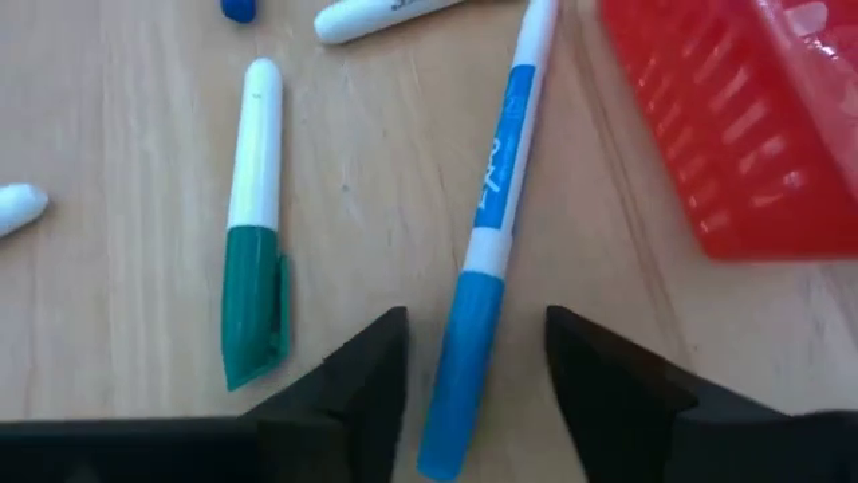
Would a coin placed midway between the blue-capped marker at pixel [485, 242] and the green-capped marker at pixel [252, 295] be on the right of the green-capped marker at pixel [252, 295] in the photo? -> Yes.
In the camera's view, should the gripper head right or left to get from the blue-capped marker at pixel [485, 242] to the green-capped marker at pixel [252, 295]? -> Left.
